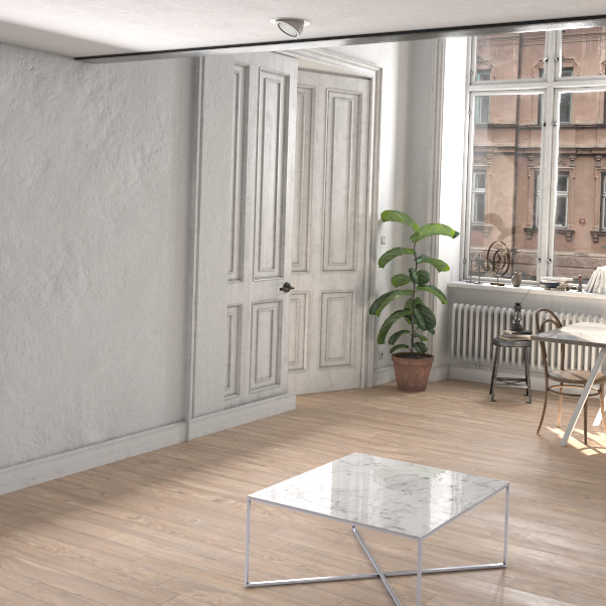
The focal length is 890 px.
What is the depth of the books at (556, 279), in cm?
831.5
